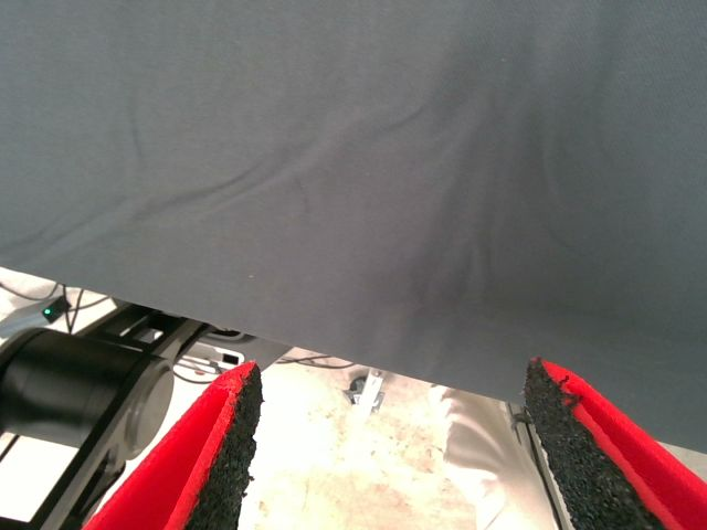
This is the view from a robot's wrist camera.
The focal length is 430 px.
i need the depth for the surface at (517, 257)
200 millimeters
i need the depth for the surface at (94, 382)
475 millimeters
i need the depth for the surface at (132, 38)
168 millimeters
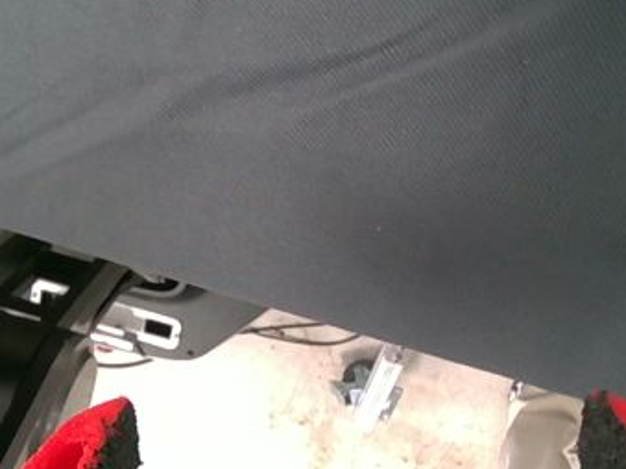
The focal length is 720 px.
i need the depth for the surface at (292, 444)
1759 millimeters
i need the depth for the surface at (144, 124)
183 millimeters
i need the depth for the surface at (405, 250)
195 millimeters
